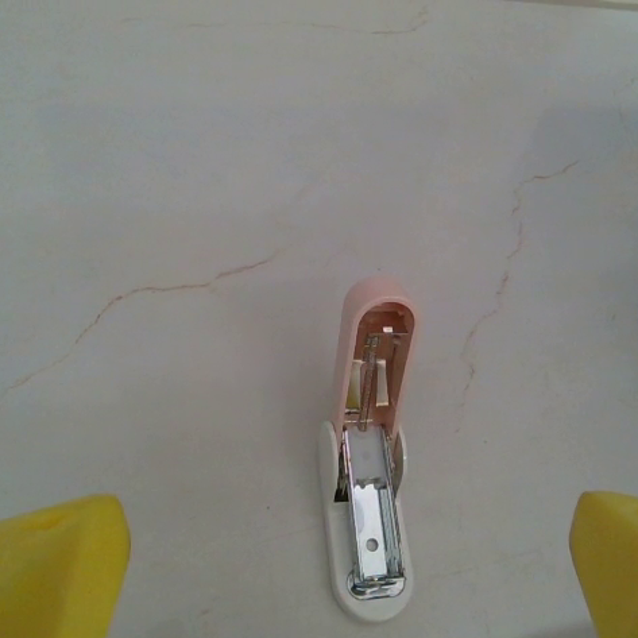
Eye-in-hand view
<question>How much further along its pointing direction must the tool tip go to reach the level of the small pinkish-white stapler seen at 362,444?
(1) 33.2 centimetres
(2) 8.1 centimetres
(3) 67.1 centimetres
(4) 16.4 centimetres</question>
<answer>(2)</answer>
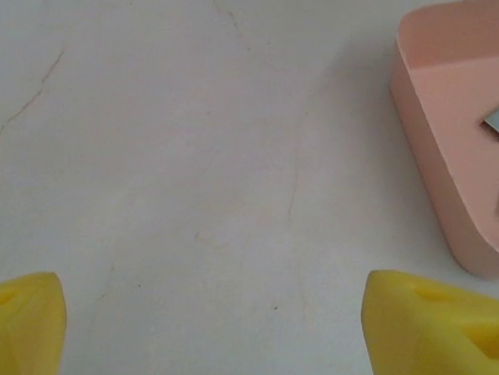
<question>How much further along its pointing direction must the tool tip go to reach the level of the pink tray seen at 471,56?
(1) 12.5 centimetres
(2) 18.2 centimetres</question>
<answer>(2)</answer>
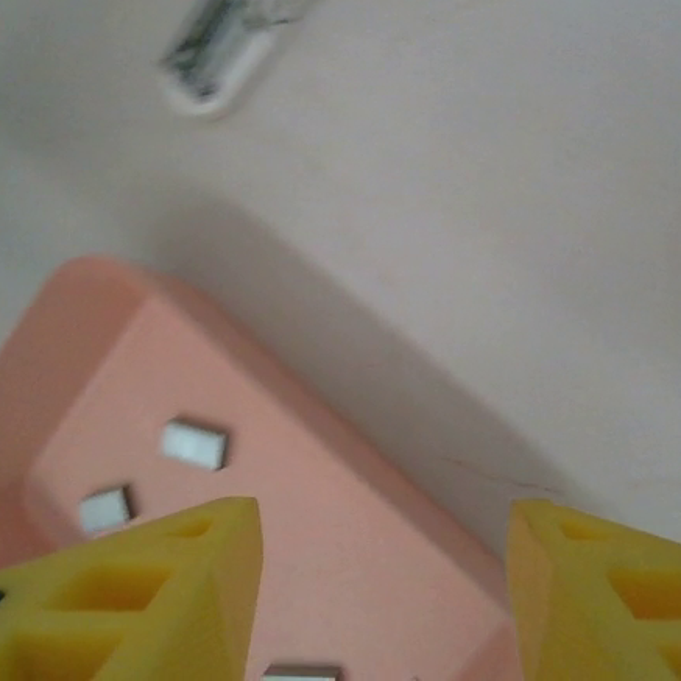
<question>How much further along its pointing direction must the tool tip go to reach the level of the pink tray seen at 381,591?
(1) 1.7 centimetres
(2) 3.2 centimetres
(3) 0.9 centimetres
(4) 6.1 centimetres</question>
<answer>(4)</answer>
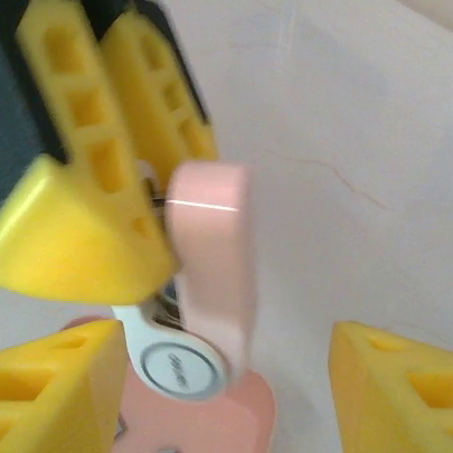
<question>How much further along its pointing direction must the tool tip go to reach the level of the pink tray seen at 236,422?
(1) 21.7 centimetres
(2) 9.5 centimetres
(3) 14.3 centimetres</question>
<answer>(2)</answer>
